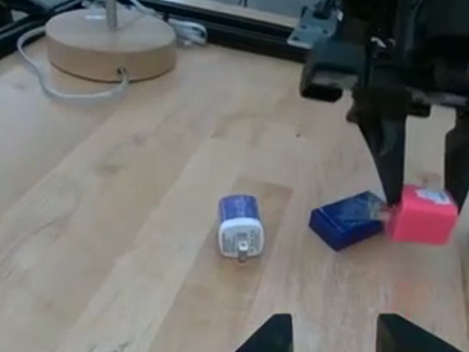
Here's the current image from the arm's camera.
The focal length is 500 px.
Input: In the real world, how wide is the red plug?
A) 44 mm B) 209 mm C) 96 mm D) 20 mm
Output: A) 44 mm
Input: What is the true 3D distance from the red plug at [423, 218] to the blue chunk at [346, 224]?
A) 31 mm B) 16 mm C) 121 mm D) 61 mm
Output: D) 61 mm
Input: Give me the depth of the red plug.
A) 324 mm B) 1481 mm C) 693 mm D) 152 mm
Output: A) 324 mm
